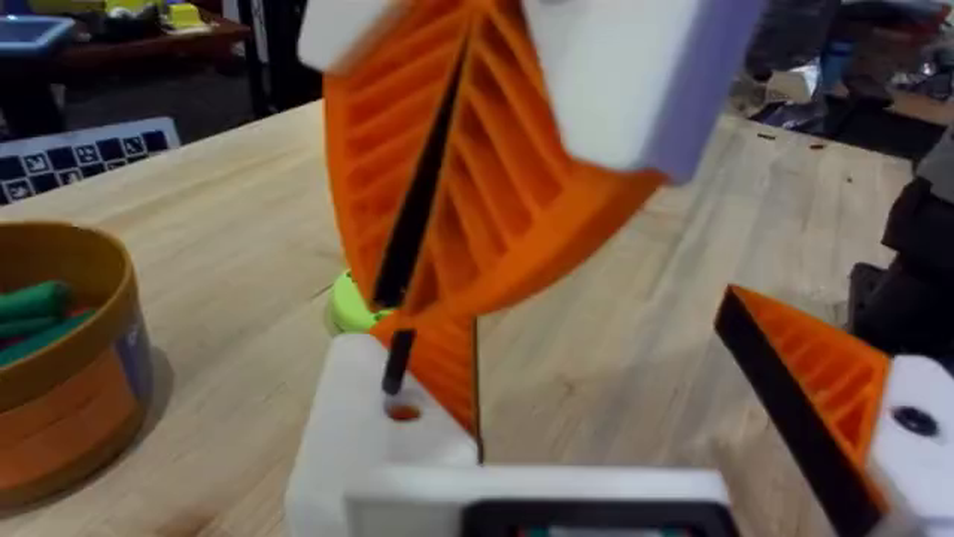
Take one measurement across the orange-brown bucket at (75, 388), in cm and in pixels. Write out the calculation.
True size ≈ 14.4 cm
Opposite edges: (75, 227), (75, 482)
Apparent size = 482 - 227 = 255 px
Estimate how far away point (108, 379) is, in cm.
27.8
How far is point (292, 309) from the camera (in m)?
0.42
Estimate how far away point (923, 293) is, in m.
0.37
